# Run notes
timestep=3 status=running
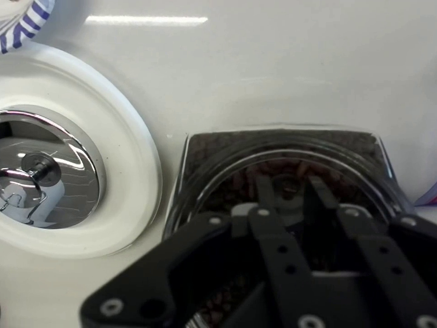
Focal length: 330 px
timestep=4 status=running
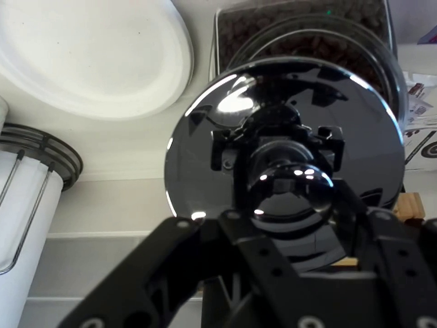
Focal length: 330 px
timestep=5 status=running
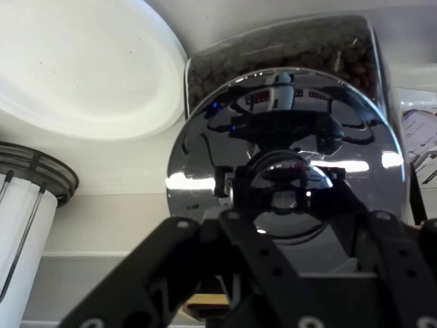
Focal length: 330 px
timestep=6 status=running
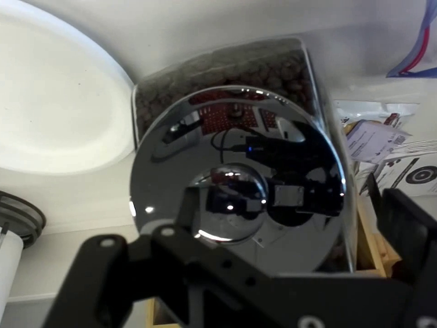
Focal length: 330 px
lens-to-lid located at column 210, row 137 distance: 19.5 cm
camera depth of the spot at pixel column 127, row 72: 31.0 cm
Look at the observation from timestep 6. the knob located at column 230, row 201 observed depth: 19.3 cm
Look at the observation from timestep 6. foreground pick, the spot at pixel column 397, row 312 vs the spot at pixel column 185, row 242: the spot at pixel column 397, row 312
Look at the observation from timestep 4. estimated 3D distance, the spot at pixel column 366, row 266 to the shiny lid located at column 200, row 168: 10.8 cm
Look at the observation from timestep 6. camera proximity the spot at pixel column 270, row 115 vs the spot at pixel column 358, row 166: the spot at pixel column 270, row 115
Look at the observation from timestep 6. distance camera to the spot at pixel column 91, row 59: 27.7 cm
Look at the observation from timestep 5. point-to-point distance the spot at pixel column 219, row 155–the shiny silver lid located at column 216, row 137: 1.2 cm
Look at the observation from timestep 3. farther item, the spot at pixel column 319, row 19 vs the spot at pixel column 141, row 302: the spot at pixel column 319, row 19
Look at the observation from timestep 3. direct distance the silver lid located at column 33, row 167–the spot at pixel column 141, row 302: 27.7 cm
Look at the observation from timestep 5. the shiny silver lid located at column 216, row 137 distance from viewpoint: 20.8 cm
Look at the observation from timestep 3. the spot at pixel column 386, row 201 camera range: 17.4 cm
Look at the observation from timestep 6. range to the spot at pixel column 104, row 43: 28.5 cm
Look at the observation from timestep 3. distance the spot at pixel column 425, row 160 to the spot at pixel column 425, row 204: 4.1 cm
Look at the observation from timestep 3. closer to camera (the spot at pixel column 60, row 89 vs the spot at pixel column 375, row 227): the spot at pixel column 375, row 227
